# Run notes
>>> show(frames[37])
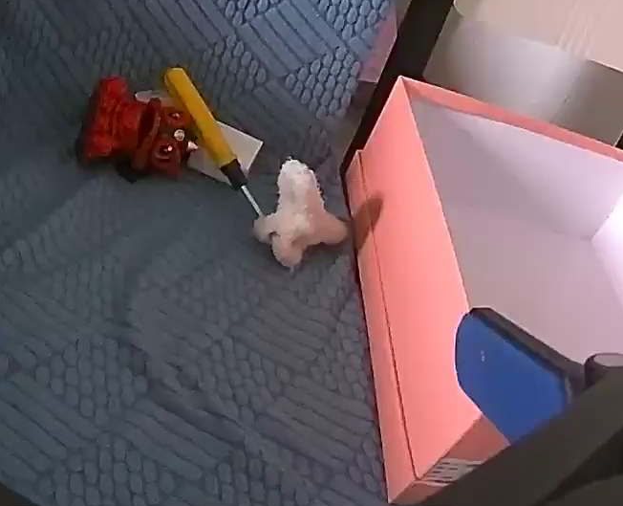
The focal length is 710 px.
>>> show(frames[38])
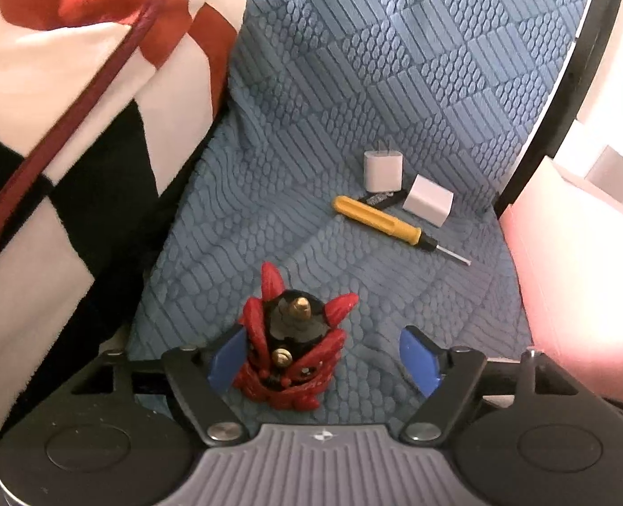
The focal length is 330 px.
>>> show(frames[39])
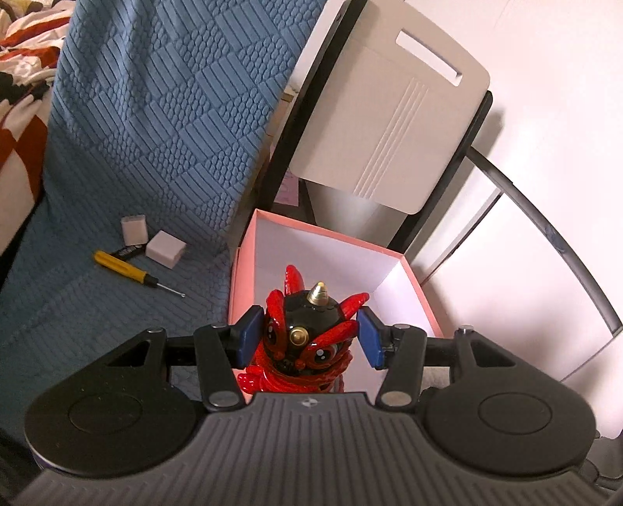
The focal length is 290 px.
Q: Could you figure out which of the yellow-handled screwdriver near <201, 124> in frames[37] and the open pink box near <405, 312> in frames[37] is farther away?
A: The yellow-handled screwdriver is more distant.
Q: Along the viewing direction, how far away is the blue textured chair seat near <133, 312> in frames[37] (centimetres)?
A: Approximately 48.9 cm.
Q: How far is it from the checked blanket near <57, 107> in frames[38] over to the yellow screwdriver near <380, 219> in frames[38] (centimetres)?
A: I'd say 29.8 cm.
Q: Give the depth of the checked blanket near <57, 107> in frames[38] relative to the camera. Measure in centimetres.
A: It's 11.9 cm away.
